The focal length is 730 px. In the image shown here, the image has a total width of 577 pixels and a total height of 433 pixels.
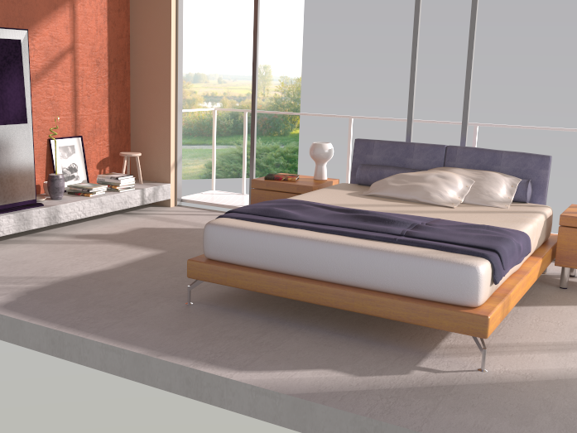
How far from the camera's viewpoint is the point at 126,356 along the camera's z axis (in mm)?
4065

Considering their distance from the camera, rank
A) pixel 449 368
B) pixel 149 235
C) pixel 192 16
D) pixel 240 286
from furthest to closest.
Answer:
pixel 192 16
pixel 149 235
pixel 240 286
pixel 449 368

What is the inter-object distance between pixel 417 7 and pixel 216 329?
12.3 ft

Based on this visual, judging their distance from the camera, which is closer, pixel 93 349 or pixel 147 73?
pixel 93 349

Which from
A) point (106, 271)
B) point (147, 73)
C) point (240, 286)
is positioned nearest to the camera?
point (240, 286)

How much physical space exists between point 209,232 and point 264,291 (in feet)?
1.81

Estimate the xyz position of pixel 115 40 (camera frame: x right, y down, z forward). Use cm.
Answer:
(-189, -193, 793)

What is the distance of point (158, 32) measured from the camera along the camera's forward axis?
794 centimetres

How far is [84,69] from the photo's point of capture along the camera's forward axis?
757cm

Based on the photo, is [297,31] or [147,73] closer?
[147,73]

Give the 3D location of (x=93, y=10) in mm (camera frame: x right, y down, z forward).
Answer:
(-2046, -2160, 7578)

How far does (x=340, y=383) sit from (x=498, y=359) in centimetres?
100

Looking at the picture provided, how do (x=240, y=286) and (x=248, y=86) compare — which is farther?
(x=248, y=86)

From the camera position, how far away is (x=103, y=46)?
778cm

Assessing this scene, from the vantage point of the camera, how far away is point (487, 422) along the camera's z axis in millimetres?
3408

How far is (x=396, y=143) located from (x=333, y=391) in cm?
332

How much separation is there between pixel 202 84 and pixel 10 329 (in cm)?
2148

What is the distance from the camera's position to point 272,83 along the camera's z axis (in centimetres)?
2625

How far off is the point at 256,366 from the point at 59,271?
2295mm

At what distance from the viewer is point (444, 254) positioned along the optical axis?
164 inches

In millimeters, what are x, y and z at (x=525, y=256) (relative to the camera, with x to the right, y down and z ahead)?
(1522, 256, 4834)

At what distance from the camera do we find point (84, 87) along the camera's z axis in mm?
7611

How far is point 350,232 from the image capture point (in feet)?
14.8
